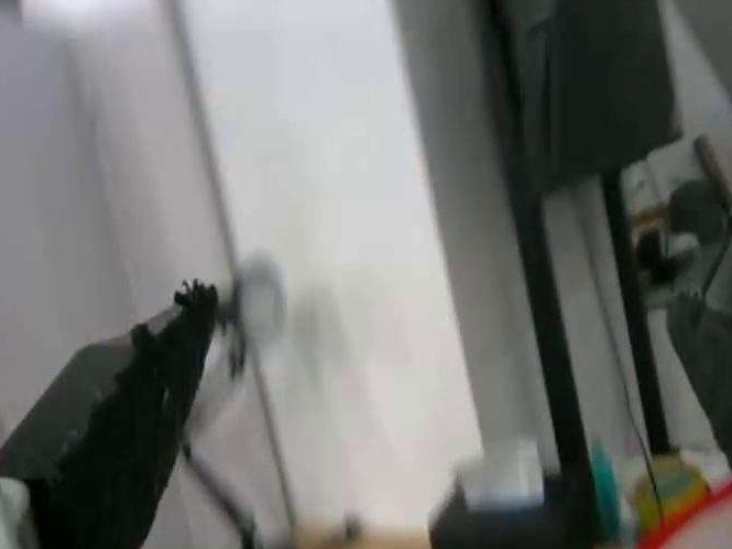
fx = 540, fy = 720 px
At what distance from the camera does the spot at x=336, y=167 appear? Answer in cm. 100.5 centimeters.
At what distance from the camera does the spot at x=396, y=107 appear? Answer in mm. 892 millimeters.
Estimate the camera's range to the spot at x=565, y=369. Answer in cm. 86.1 centimeters.
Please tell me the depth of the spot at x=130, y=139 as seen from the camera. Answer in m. 1.349 meters.
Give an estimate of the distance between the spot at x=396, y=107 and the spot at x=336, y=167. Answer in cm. 16.6 centimeters.
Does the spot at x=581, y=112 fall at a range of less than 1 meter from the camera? Yes.
